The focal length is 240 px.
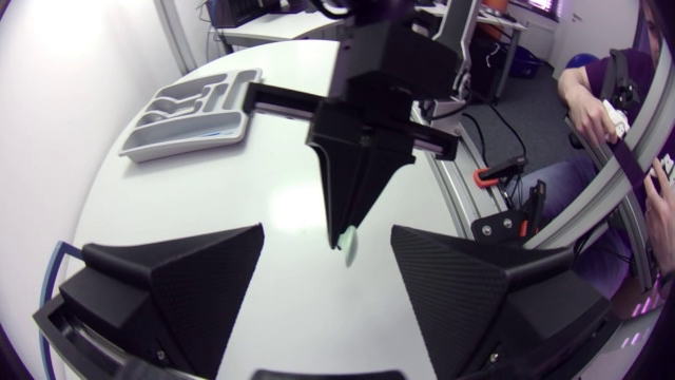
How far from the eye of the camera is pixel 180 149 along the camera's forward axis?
451mm

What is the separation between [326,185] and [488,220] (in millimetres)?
245

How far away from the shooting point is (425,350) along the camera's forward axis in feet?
0.70

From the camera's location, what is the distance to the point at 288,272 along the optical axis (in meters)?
0.30

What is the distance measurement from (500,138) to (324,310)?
1605 mm

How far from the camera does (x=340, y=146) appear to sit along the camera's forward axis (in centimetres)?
13.9

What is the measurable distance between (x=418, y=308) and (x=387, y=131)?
10.6cm

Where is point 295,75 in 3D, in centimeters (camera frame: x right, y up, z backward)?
(-8.7, 26.3, -61.2)

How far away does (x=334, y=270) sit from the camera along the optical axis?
29.4 centimetres

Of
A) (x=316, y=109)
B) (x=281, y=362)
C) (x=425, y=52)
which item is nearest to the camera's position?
(x=425, y=52)

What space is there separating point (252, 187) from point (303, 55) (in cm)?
50.1

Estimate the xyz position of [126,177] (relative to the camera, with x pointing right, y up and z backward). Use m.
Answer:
(-0.511, -0.015, -0.447)

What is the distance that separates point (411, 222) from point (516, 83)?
2424 millimetres

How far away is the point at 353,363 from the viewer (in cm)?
21.5

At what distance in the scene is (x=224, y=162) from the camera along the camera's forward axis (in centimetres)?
43.5

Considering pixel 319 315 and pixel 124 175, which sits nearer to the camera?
pixel 319 315

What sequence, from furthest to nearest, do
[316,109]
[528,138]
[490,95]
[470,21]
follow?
[490,95] > [528,138] > [470,21] > [316,109]

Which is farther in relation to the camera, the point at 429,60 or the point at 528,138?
the point at 528,138

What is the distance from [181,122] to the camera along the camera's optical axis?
1.568 ft

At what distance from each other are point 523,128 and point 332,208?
76.03 inches

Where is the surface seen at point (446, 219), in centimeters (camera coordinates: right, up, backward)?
(17.7, -7.0, -32.0)

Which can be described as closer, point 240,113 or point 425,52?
point 425,52

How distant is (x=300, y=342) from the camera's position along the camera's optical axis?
0.778ft
